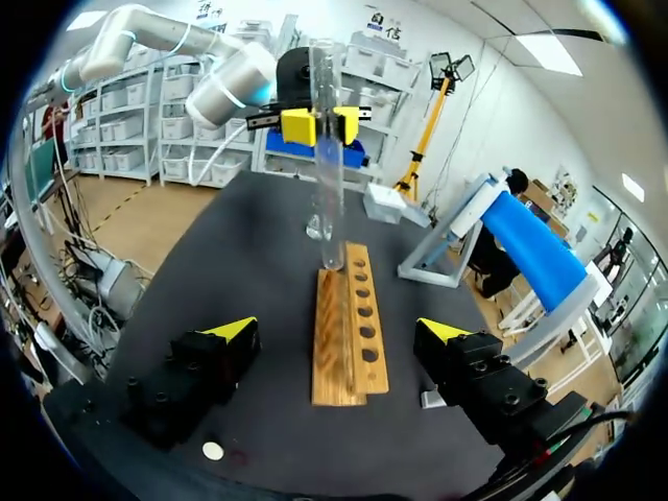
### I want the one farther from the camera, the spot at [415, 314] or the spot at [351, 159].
the spot at [351, 159]

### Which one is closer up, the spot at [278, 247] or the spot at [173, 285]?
the spot at [173, 285]

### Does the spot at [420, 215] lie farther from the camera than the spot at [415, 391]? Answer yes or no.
yes

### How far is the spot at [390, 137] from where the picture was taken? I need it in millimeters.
2089 millimetres

